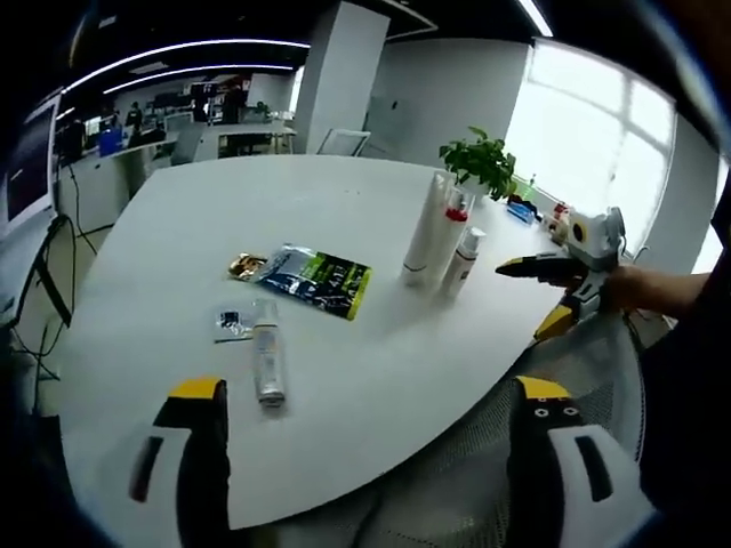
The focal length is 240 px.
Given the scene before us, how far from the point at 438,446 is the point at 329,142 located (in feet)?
4.465

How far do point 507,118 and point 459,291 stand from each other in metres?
2.600

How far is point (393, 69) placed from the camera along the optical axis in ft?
8.836

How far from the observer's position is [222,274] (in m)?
0.318

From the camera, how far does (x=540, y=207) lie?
1.915m

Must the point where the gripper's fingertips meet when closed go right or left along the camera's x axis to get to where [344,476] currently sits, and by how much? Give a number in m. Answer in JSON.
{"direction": "left", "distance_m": 0.020}

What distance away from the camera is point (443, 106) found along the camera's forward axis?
2387 millimetres

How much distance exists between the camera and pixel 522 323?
14.87 inches

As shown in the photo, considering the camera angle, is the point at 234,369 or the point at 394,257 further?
the point at 394,257

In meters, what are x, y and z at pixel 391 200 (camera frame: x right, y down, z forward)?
(0.065, -0.227, 0.723)

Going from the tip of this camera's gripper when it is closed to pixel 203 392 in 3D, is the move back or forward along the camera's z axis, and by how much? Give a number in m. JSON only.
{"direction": "back", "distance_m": 0.049}

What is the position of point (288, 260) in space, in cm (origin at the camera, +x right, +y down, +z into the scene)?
(-13.1, -2.1, 37.3)

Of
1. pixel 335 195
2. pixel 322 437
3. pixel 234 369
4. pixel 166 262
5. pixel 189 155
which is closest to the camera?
pixel 322 437

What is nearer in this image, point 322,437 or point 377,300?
point 322,437

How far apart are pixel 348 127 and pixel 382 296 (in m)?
3.038

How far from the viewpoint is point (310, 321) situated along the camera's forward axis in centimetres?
29.4

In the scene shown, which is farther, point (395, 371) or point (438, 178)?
point (438, 178)

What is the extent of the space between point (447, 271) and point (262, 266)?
0.294 meters

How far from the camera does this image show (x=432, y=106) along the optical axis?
2.501m

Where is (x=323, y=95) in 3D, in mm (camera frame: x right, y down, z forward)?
(-542, -2084, 2217)

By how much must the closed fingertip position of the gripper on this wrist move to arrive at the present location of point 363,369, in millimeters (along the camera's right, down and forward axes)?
(-5, 56, 131)

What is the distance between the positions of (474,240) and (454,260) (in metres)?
0.048

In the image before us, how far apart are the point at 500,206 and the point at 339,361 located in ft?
4.108

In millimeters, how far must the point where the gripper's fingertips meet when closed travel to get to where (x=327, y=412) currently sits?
123

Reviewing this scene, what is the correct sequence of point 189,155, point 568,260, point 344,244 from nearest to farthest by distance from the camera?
point 568,260 → point 344,244 → point 189,155

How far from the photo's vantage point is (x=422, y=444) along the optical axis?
19.2cm

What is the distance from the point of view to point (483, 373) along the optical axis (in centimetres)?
27.6
